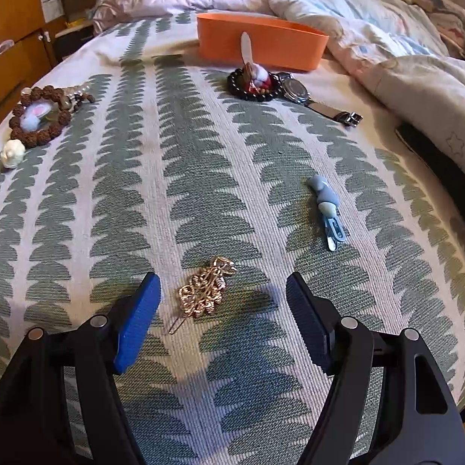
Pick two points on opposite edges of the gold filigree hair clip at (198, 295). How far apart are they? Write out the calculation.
True size ≈ 2.1 cm
Opposite edges: (186, 284), (214, 310)
Size in pixels = √((214 − 186)² + (310 − 284)²) = 38 px
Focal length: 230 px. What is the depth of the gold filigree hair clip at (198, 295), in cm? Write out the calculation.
Depth = focal length × true size / size in pixels = 230 × 2.1 / 38 = 12.7 cm
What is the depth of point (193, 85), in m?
0.241
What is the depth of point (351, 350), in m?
0.056
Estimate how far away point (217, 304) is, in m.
0.123
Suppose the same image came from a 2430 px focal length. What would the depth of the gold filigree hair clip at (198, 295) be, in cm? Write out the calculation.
Depth = focal length × true size / size in pixels = 2430 × 2.1 / 38 = 134.3 cm
